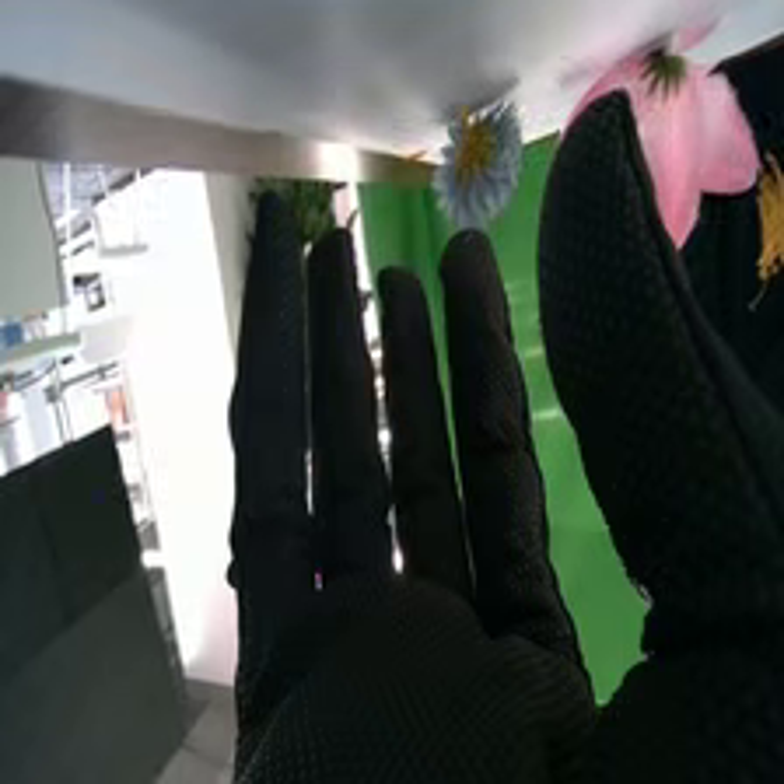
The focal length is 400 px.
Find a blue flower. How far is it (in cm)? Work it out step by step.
Position in the image: (477, 176)
Edge pixels: (442, 166), (519, 166)
Span in the image = 519 - 442 = 77 px
Actual span ~ 2.9 cm
Distance = focal length * actual span / span in the image = 400 * 2.9 / 77 = 15.1 cm
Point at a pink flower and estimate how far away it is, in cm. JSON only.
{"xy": [694, 134], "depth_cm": 15.6}
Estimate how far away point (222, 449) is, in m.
2.34
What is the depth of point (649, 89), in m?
0.16
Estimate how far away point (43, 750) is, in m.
0.58
